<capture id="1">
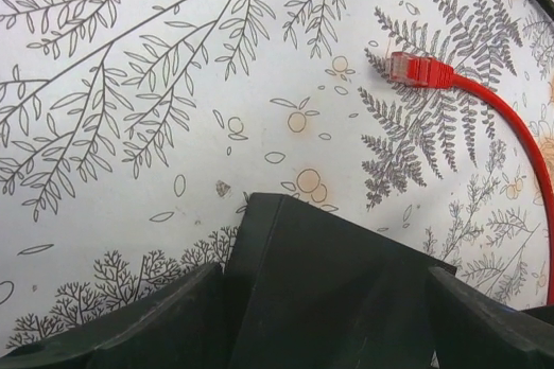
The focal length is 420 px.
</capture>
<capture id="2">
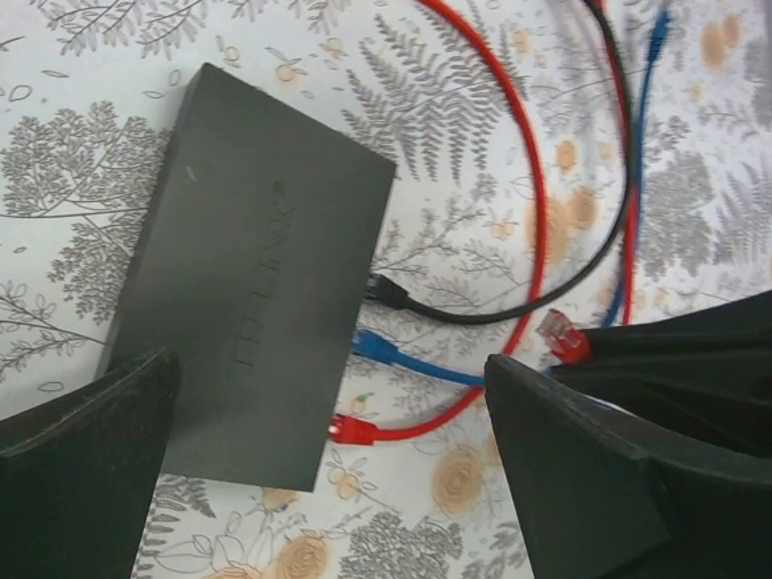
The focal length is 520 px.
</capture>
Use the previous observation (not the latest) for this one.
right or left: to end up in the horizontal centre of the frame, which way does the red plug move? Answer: left
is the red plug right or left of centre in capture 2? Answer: right
